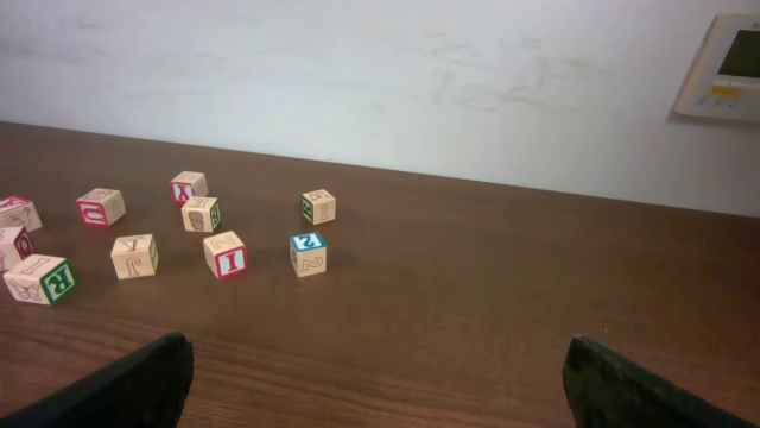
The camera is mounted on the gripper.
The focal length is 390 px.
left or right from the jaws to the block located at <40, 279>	left
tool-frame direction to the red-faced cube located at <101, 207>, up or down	down
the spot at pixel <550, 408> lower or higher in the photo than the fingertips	lower
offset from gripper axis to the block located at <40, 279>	left by 275 mm, down by 107 mm
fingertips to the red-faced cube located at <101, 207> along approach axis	310 mm
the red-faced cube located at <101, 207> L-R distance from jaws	left by 305 mm
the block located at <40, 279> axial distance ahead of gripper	186 mm
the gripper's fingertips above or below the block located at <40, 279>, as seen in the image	below
